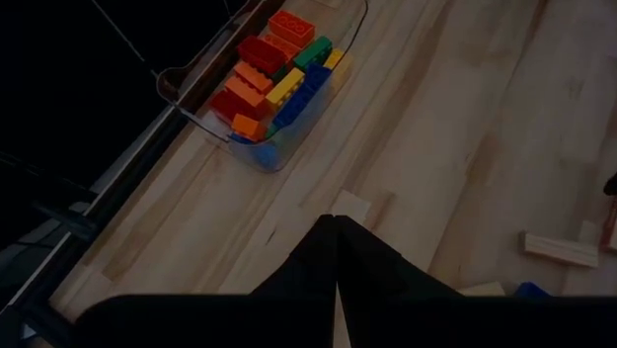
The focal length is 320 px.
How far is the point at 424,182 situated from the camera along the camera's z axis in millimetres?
430

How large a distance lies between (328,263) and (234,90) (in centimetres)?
43.0

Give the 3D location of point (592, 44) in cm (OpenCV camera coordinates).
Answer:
(45.3, -20.5, 50.5)

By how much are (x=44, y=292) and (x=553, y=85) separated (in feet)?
2.499

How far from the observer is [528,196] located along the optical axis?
1.349ft

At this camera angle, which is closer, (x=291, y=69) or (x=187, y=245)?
(x=187, y=245)

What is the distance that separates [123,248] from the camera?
1.387ft

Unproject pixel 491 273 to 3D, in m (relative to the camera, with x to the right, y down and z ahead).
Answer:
(0.219, 0.119, 0.378)

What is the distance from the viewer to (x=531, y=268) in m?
0.377

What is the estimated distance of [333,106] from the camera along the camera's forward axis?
1.611ft

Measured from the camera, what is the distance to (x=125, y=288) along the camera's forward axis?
40.3 centimetres

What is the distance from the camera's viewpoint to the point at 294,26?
506mm

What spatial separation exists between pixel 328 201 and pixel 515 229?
0.238 meters

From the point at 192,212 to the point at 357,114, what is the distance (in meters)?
0.277

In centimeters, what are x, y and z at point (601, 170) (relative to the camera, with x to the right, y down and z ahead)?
(39.0, -0.5, 42.0)

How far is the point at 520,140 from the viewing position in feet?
1.456

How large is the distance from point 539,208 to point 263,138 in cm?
36.7

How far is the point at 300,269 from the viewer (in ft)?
0.223

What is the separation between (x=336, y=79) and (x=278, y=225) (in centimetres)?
23.7

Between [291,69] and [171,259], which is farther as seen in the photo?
[291,69]
